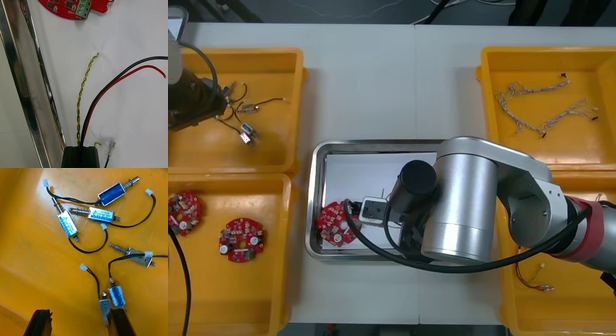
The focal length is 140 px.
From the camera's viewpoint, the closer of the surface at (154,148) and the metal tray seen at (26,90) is the metal tray seen at (26,90).
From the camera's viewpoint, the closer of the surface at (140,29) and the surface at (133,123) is the surface at (140,29).
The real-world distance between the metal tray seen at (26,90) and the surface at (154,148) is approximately 16.7cm.
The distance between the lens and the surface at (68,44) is 14.7cm.
